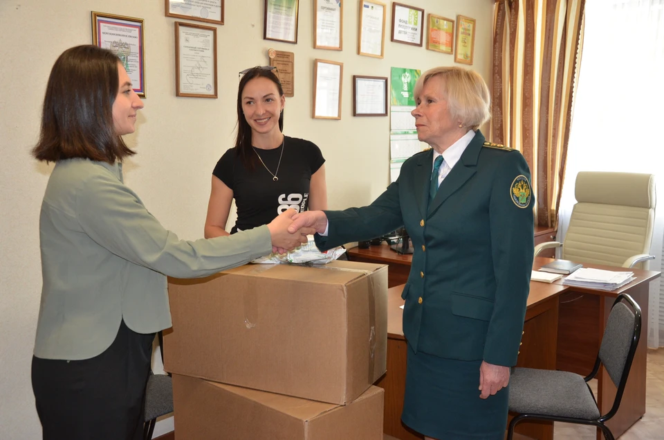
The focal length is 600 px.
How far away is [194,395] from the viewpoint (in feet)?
5.80

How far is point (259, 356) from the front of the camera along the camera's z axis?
5.25 feet

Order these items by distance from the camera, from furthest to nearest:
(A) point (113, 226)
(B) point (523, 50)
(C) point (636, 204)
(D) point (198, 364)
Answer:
1. (B) point (523, 50)
2. (C) point (636, 204)
3. (D) point (198, 364)
4. (A) point (113, 226)

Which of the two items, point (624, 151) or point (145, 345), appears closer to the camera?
point (145, 345)

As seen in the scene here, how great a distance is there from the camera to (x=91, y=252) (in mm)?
1387

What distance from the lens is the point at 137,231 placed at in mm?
1373

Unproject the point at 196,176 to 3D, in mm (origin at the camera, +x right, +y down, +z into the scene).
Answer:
(-663, -214, 2951)

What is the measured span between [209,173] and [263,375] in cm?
161

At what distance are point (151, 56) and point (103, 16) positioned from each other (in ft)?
0.87

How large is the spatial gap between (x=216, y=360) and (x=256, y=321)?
0.20 meters

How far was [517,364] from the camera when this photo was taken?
308cm

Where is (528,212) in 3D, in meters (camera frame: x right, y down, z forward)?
(0.54, -0.02, 1.66)

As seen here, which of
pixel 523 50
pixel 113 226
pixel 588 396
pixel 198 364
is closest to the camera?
pixel 113 226

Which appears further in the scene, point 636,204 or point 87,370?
point 636,204

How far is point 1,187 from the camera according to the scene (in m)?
2.30

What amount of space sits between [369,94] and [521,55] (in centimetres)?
167

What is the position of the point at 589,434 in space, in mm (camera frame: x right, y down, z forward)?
(1315, 1094, 3070)

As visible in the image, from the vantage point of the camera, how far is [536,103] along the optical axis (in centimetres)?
483

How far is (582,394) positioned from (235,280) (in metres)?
1.50

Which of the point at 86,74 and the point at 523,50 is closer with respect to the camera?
the point at 86,74

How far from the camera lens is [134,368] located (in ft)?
4.81

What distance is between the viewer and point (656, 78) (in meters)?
4.30

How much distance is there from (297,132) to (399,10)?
1276mm
